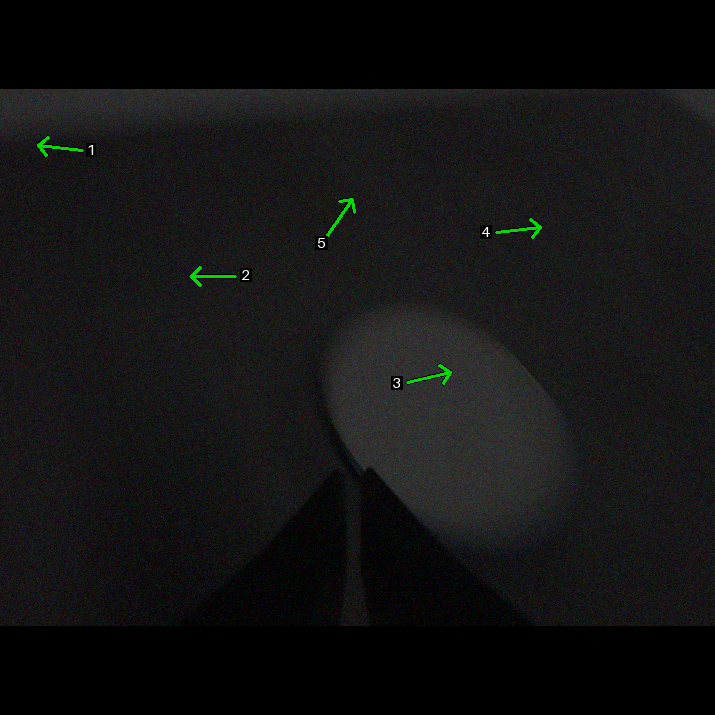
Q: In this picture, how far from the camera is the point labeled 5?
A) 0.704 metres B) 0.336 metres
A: A) 0.704 metres
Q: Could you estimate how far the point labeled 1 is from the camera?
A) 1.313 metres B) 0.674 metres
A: B) 0.674 metres
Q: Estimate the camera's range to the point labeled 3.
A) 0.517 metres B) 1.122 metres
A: A) 0.517 metres
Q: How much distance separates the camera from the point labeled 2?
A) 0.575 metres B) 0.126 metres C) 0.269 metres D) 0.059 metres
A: A) 0.575 metres
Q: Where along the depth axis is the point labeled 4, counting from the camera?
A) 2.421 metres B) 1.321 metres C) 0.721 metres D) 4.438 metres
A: C) 0.721 metres
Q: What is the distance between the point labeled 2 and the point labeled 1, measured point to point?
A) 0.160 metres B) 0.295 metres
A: B) 0.295 metres
